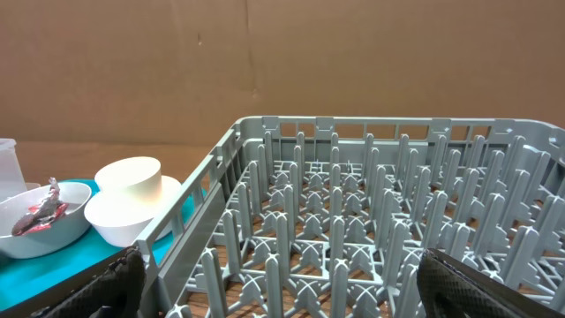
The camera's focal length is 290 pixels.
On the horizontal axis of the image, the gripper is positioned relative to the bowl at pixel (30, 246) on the right.
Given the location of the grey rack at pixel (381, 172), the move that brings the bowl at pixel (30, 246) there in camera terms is 412 mm right, 82 mm up and 30 mm forward.
